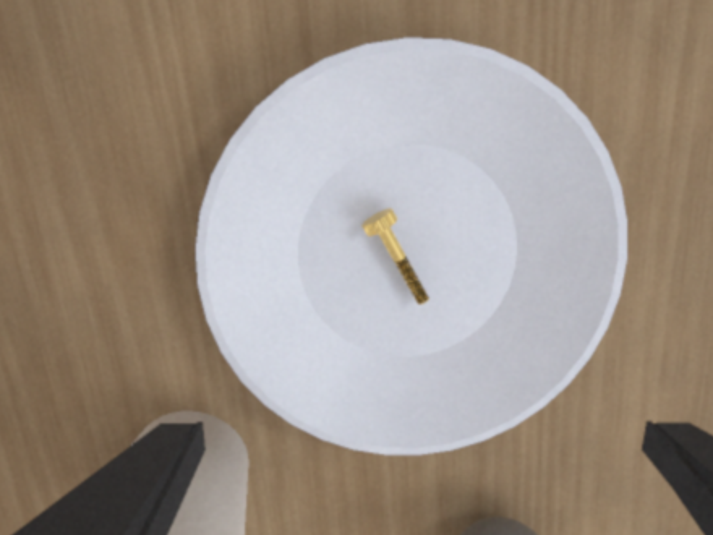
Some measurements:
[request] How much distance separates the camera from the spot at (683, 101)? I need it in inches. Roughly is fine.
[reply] 8 inches
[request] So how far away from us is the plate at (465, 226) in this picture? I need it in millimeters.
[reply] 208 millimeters
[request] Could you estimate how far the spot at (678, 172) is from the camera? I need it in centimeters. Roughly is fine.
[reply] 21 centimeters
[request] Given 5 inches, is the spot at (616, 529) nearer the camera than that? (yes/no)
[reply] no
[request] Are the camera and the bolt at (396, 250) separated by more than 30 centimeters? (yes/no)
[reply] no
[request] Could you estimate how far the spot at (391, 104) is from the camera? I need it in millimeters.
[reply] 188 millimeters
